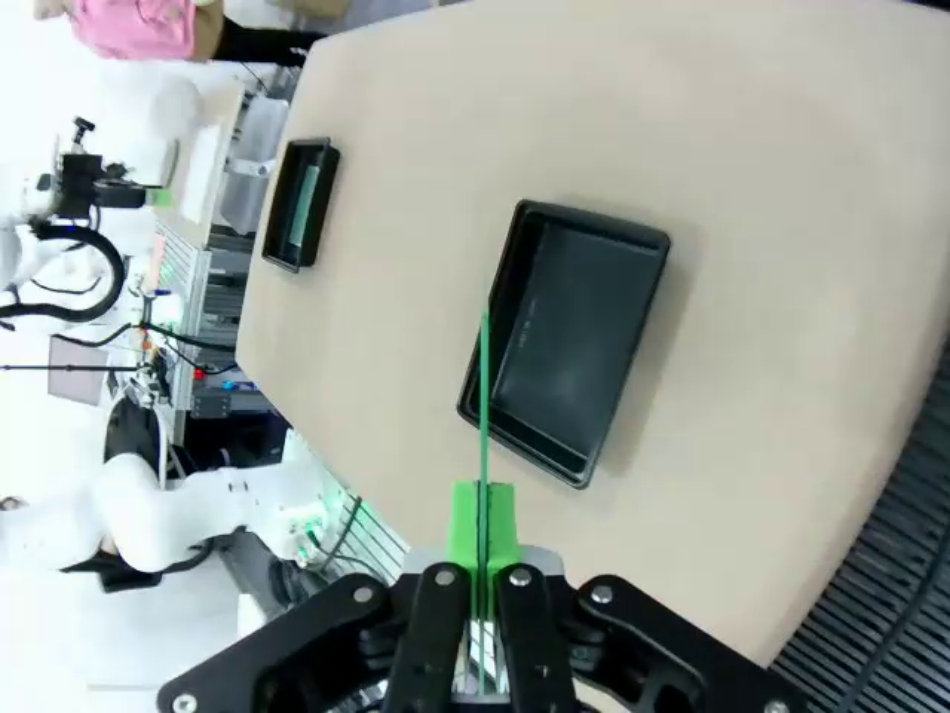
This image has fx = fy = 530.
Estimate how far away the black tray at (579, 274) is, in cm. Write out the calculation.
Actual size ≈ 18.8 cm
Edge pixels: (518, 452), (597, 215)
Apparent size = √((597 − 518)² + (452 − 215)²) = 250 px
Depth = focal length × actual size / apparent size = 530 × 18.8 / 250 = 39.9 cm
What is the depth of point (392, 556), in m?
0.796
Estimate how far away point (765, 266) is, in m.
0.303
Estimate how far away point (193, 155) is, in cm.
172.2
